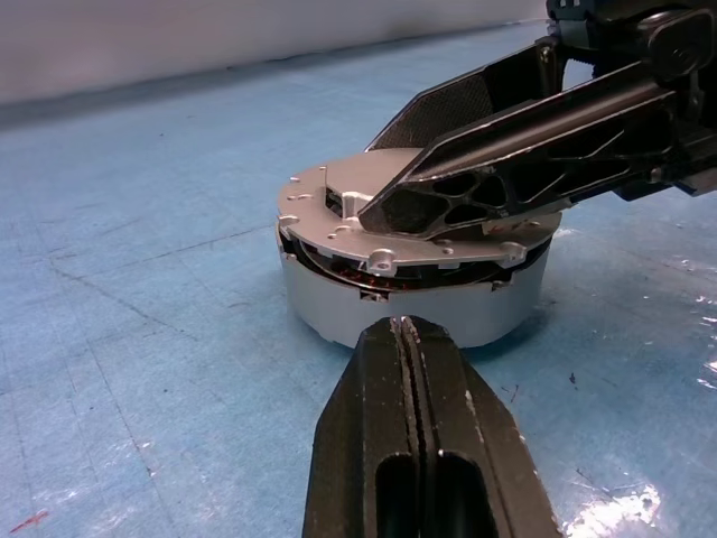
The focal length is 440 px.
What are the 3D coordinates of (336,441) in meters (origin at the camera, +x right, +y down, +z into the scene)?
(-0.003, 0.024, 0.064)

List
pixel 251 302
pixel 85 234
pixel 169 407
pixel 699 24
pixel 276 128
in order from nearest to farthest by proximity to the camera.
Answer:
pixel 699 24
pixel 169 407
pixel 251 302
pixel 85 234
pixel 276 128

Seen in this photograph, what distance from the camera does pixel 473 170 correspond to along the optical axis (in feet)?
0.335

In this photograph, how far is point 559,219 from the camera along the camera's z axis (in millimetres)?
135

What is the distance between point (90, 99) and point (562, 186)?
0.491 m

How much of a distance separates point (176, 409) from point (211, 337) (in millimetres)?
30

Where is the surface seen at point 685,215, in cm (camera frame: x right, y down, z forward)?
(15.1, -2.6, 20.4)

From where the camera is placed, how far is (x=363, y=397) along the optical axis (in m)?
0.068

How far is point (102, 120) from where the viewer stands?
38.6 cm

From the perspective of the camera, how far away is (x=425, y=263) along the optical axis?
0.375ft

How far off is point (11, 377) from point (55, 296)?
0.045 metres

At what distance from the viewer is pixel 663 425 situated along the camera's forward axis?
0.116 metres

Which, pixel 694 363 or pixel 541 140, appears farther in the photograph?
pixel 694 363

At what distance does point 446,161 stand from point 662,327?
0.099 metres

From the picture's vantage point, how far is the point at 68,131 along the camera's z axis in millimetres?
361

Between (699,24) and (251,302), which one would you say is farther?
(251,302)

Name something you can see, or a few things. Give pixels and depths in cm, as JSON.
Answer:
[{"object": "motor housing", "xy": [415, 295], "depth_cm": 12.0}]

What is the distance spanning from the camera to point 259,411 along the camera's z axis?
0.411 ft
